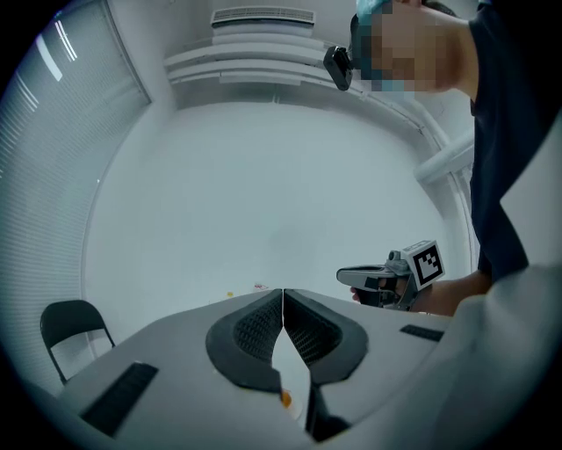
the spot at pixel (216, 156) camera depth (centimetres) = 88.9
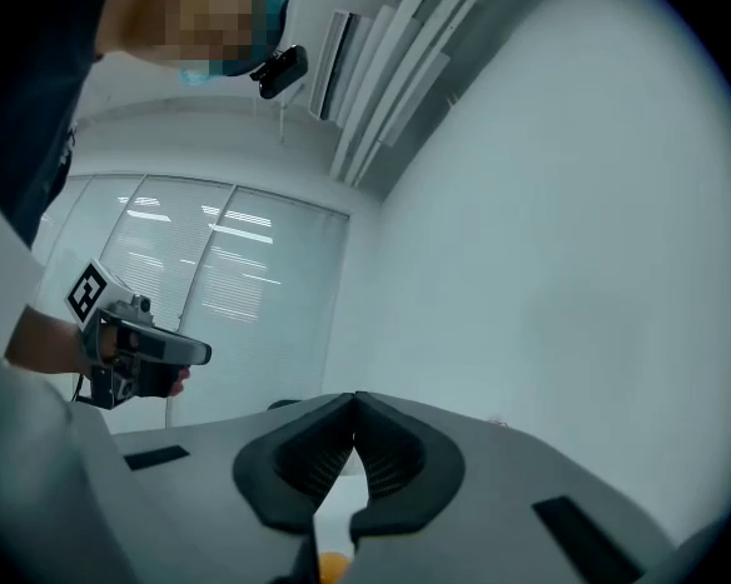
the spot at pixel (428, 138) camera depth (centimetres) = 124.3
